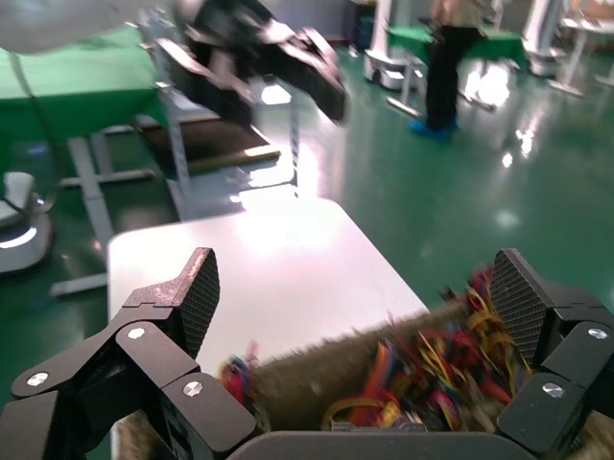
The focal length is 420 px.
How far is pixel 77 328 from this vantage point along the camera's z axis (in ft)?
4.96

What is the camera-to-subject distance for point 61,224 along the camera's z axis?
203.9 centimetres

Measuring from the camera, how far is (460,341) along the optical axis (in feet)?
1.34

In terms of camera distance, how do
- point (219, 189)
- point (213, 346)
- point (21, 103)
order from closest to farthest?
point (213, 346), point (21, 103), point (219, 189)

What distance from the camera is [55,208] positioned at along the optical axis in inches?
85.40

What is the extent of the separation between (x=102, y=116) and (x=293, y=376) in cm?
119.9

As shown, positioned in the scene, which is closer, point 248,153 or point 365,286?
point 365,286

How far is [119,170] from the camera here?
8.301ft

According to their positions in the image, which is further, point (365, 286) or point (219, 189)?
point (219, 189)

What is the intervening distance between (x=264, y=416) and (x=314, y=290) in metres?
0.46

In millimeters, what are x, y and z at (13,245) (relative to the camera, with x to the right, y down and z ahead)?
(-1138, 62, 1670)

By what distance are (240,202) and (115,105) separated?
0.62 m

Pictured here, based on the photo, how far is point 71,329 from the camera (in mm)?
1511

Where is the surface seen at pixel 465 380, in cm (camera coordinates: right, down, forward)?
(15.3, 14.6, 39.3)

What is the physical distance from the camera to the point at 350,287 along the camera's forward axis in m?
0.85

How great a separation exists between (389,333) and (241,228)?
0.67 metres

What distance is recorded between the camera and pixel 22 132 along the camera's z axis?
1.25 meters

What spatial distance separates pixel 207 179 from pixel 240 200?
16.0 centimetres

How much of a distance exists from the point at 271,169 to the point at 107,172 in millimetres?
1069

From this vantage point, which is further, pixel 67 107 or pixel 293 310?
pixel 67 107

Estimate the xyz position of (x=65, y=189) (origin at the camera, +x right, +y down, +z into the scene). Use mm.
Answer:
(-1313, -222, 2337)

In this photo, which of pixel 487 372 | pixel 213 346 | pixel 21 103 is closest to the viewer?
pixel 487 372

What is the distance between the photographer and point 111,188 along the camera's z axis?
93.08 inches
